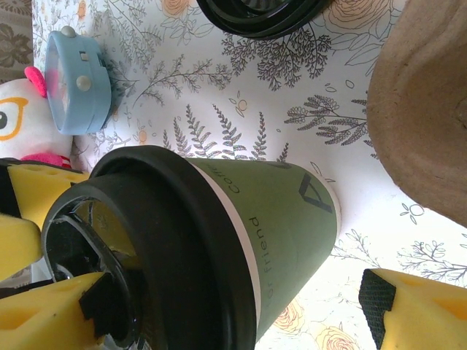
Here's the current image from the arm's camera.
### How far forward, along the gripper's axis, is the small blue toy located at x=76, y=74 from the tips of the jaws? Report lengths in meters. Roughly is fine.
around 0.21 meters

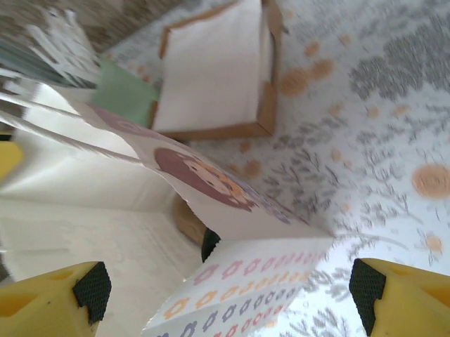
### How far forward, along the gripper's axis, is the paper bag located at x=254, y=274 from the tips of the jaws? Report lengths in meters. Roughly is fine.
around 0.06 meters

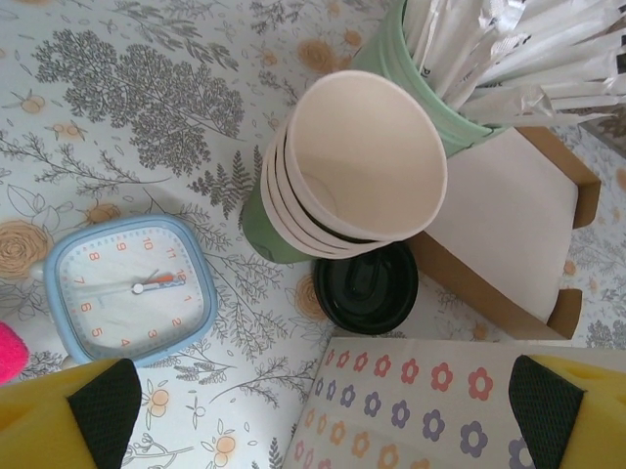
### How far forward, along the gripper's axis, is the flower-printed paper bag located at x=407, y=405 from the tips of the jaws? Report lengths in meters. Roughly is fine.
around 0.07 meters

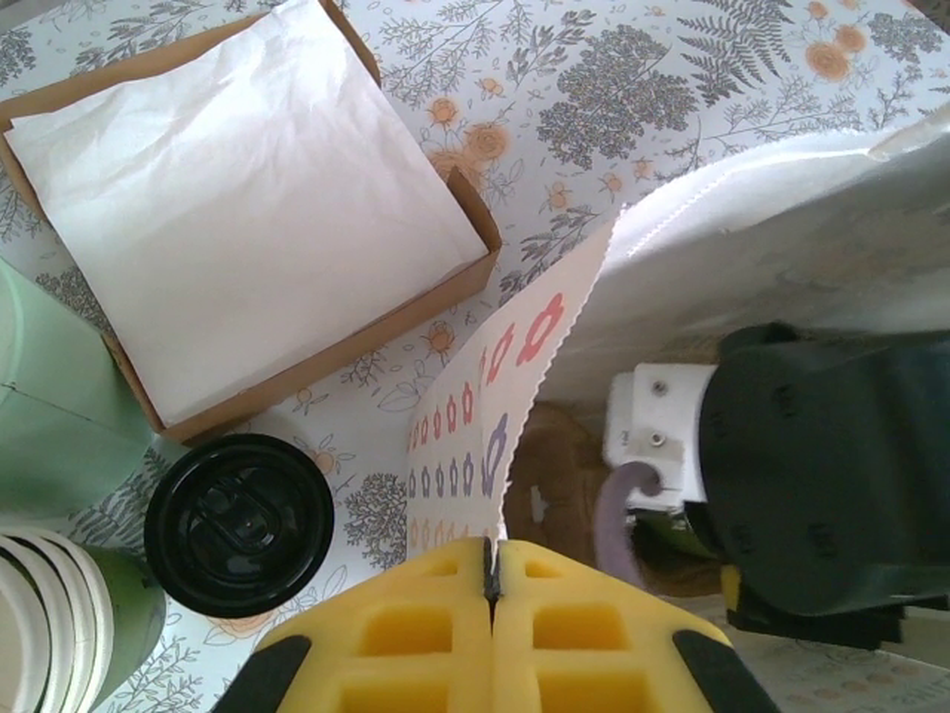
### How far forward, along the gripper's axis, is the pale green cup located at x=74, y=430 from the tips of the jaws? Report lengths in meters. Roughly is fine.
around 0.14 meters

